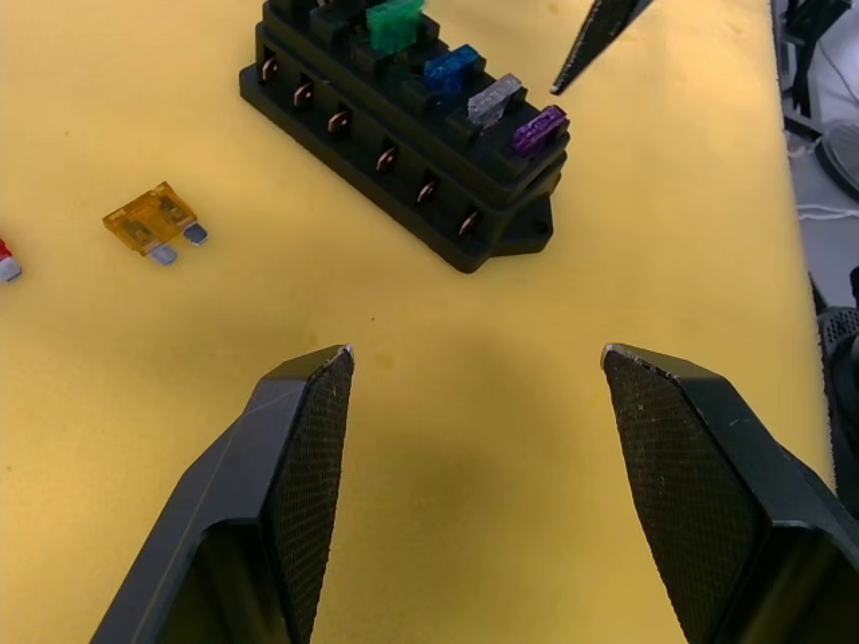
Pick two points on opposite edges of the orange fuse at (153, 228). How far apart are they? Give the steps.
Actual size ≈ 1.9 cm
Opposite edges: (128, 246), (187, 207)
Apparent size = √((187 − 128)² + (246 − 207)²) = 71 px
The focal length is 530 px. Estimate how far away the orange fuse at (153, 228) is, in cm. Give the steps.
Depth = focal length × actual size / apparent size = 530 × 1.9 / 71 = 14.2 cm
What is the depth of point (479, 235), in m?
0.155
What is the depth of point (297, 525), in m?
0.064
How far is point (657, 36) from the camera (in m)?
0.252
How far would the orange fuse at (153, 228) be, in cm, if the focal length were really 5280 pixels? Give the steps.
Depth = focal length × actual size / apparent size = 5280 × 1.9 / 71 = 141.3 cm
